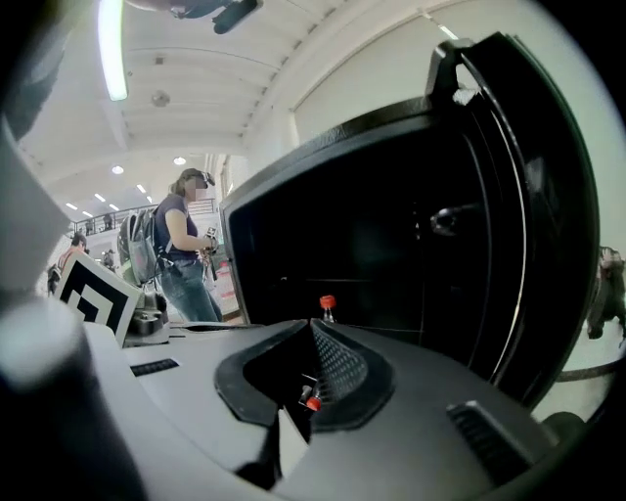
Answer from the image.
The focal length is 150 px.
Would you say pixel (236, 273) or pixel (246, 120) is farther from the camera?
Pixel (246, 120)
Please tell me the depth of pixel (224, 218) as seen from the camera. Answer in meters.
0.30 meters
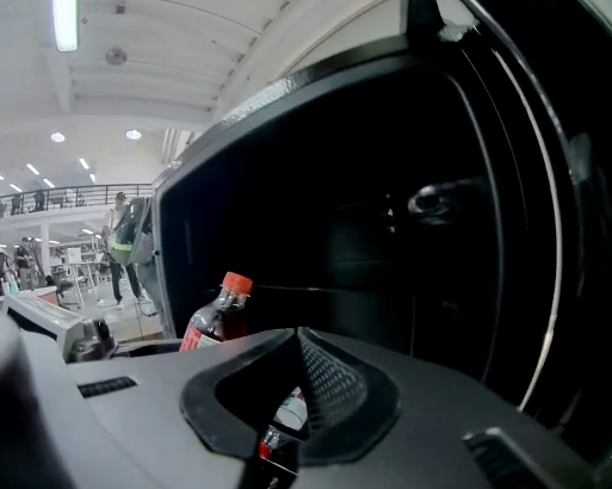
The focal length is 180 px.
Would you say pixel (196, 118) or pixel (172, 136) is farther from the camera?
Pixel (172, 136)
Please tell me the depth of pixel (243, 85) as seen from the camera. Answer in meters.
1.43 meters
